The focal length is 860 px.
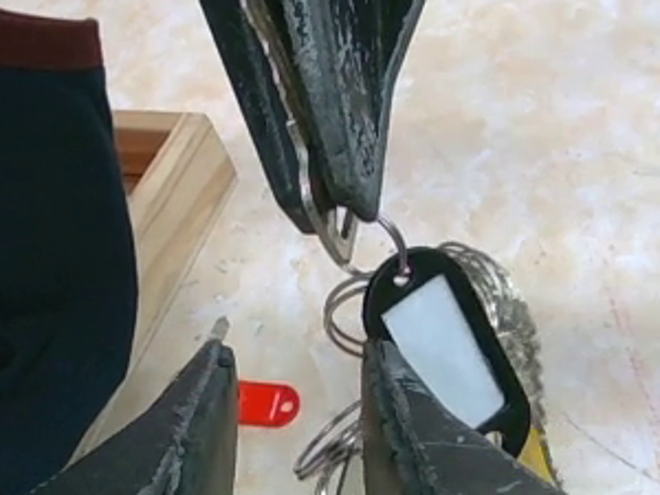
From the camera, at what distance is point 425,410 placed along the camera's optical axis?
111 millimetres

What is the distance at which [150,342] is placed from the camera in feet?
1.482

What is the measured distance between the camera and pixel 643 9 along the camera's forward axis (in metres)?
0.508

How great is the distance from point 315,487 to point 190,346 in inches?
4.42

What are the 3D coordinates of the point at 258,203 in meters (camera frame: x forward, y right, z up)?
(0.497, -0.042, 0.025)

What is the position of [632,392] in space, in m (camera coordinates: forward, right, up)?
(0.359, 0.125, -0.060)

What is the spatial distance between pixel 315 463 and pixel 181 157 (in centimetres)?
18.4

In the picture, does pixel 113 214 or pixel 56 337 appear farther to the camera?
pixel 56 337

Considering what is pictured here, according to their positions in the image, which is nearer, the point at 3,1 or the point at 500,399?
the point at 500,399

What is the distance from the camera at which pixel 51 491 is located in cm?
8.4

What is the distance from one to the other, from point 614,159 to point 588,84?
0.060m

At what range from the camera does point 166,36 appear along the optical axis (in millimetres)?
644

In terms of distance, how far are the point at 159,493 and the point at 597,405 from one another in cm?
30.7

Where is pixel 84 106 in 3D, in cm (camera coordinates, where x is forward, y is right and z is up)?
(32.1, -9.3, 5.3)

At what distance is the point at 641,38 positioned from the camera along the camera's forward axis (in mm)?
493

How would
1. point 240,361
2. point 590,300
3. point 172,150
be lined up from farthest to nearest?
point 172,150 > point 240,361 > point 590,300

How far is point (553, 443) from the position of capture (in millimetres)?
354

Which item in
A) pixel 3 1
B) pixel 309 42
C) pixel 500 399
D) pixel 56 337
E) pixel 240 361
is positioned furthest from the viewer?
pixel 3 1

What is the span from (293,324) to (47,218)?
0.486 feet

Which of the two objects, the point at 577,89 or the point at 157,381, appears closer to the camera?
the point at 157,381

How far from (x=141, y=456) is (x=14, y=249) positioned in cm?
25.4

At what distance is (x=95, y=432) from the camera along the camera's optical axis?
420 millimetres

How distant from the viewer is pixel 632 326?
37.8 centimetres
